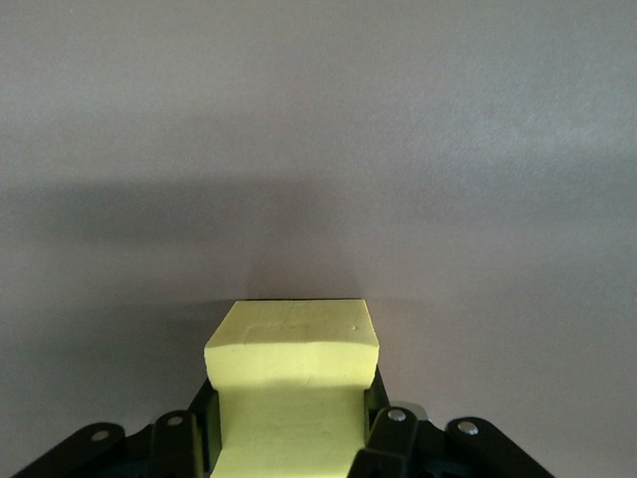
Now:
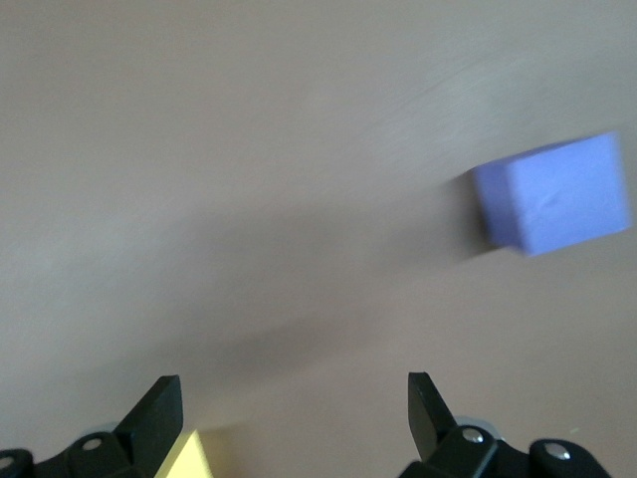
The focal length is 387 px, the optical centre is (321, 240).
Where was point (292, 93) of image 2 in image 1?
out of view
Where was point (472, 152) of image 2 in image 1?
out of view
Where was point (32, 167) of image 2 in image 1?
out of view
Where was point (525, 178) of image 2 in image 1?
out of view
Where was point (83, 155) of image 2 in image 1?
out of view
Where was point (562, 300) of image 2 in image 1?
out of view
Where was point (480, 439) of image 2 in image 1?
on the gripper
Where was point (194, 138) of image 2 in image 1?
out of view
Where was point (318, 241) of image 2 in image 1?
out of view
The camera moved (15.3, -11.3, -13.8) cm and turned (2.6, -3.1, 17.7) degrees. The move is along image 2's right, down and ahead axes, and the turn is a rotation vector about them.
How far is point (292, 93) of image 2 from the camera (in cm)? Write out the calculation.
Same point in image 1: out of view, so can't triangulate
Depth by eye ≈ 28.4 cm
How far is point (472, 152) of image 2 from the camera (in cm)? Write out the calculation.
Same point in image 1: out of view, so can't triangulate
Depth by eye ≈ 28.5 cm
